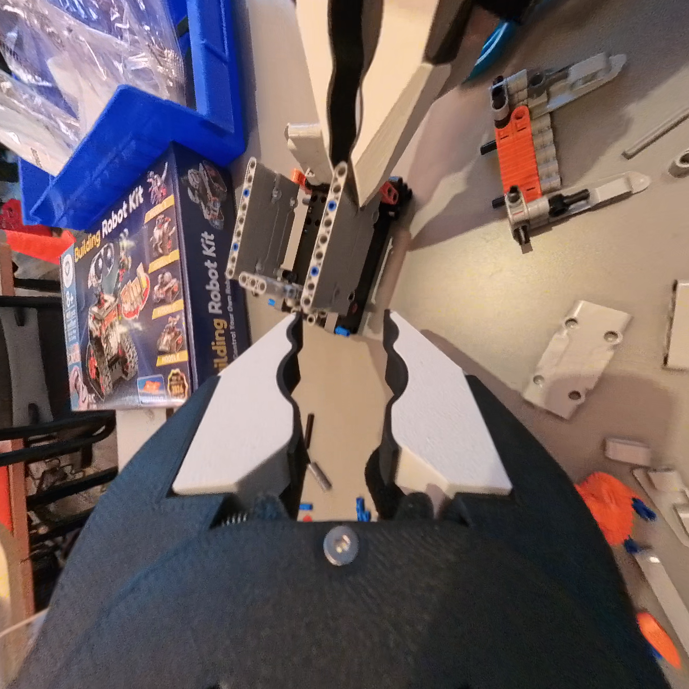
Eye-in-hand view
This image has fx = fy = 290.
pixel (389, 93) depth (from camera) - 98 millimetres.
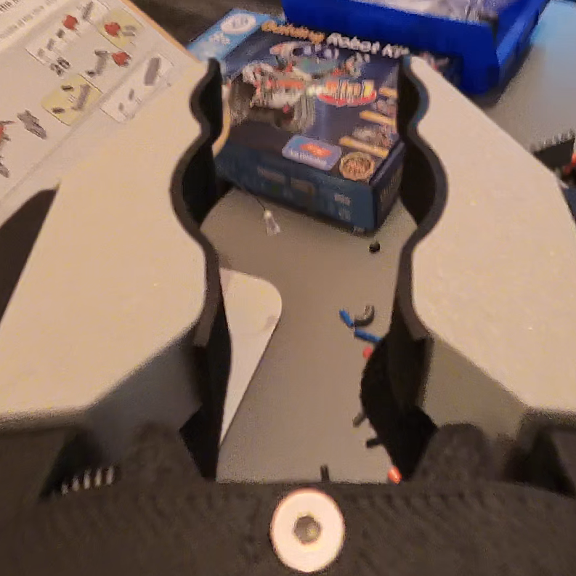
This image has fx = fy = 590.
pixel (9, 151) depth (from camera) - 323 millimetres.
